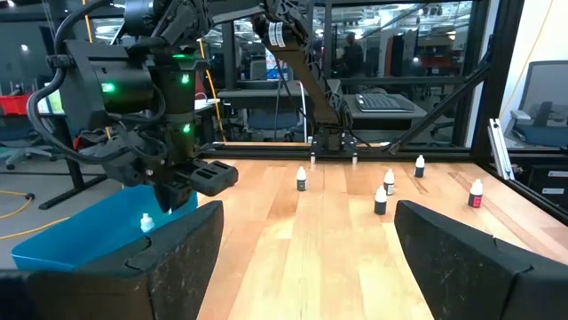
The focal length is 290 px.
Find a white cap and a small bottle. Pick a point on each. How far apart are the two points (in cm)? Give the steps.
White cap: at (382, 192), depth ≈ 49.7 cm
Small bottle: at (476, 192), depth ≈ 49.7 cm
Difference across the image ≈ 16.6 cm
Depth difference = 49.7 - 49.7 = 0.0 cm
Straight-line distance = sqrt(difference across the image^2 + depth difference^2) = sqrt(16.6^2 + 0.0^2) = 16.6 cm
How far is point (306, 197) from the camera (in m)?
0.554
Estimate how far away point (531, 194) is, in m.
0.532
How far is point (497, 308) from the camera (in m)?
0.062
